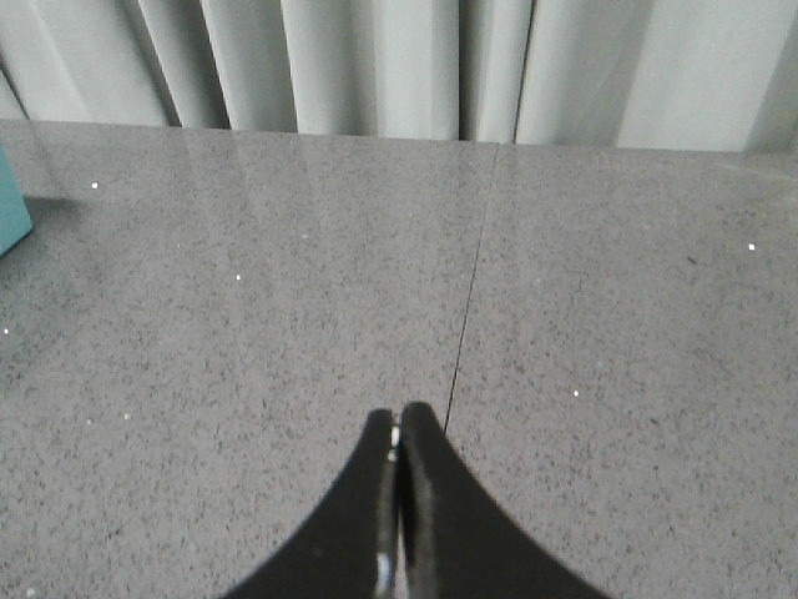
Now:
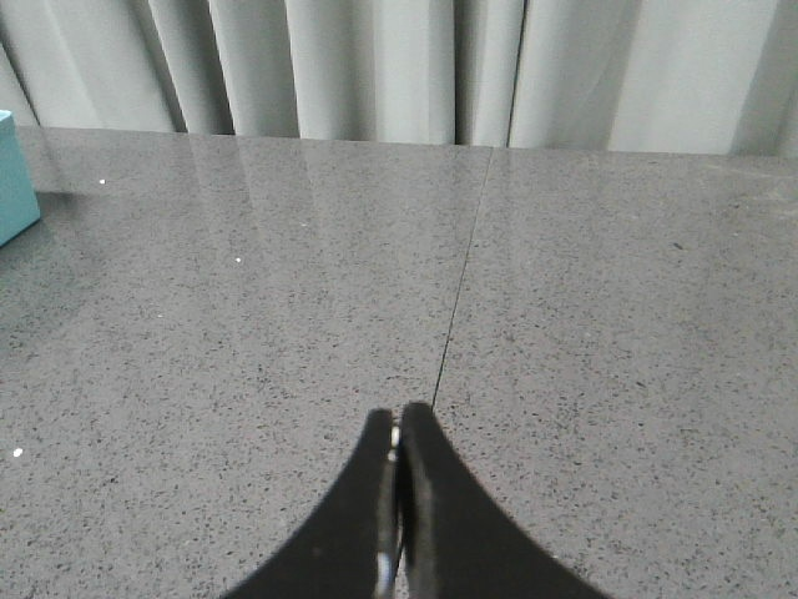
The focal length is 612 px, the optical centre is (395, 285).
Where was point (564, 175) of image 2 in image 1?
[573, 176]
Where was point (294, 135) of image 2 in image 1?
[292, 129]
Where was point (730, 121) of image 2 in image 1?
[746, 118]
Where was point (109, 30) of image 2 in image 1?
[95, 21]
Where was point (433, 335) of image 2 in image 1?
[440, 364]
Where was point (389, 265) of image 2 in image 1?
[394, 283]
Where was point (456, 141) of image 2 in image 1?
[461, 136]
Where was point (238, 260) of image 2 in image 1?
[238, 277]
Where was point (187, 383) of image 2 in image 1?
[190, 421]
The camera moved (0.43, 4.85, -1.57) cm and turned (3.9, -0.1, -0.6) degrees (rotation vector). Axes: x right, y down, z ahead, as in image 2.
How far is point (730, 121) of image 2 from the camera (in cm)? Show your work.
Match in image 1: (746, 118)
Lens distortion: small
With the camera's turn undone = (746, 118) rotated by (-3.9, 0.1, 0.6) degrees = (743, 165)
Parallax in y = 165 - 121 = 44 px
Pixels from centre = 165 - 285 = -120 px
Depth = (focal length × move down - pixels from centre × move ahead) / parallax = (612 × 4.85 - (-120) × (-1.57)) / 44 = (2968.2 - 188.4) / 44 = 2779.8 / 44 = 63.2 cm
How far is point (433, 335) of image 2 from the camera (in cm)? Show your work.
Match in image 1: (440, 364)
Lens distortion: small
With the camera's turn undone = (440, 364) rotated by (-3.9, 0.1, 0.6) degrees = (441, 407)
Parallax in y = 407 - 335 = 72 px
Pixels from centre = 407 - 285 = 122 px
Depth = (focal length × move down - pixels from centre × move ahead) / parallax = (612 × 4.85 - 122 × (-1.57)) / 72 = (2968.2 - (-191.54)) / 72 = 3159.74 / 72 = 43.9 cm
